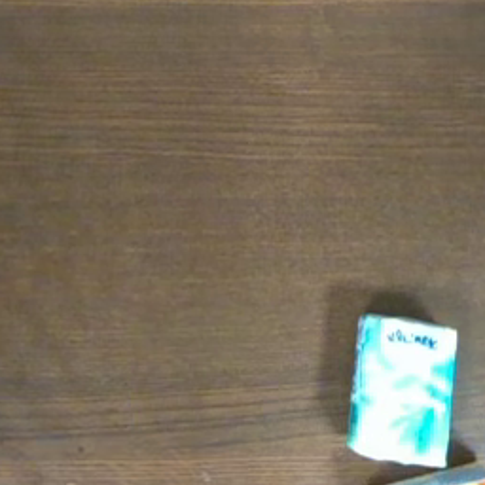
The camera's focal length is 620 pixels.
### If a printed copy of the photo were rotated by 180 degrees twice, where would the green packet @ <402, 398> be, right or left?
right

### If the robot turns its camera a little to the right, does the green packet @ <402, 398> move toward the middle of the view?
yes

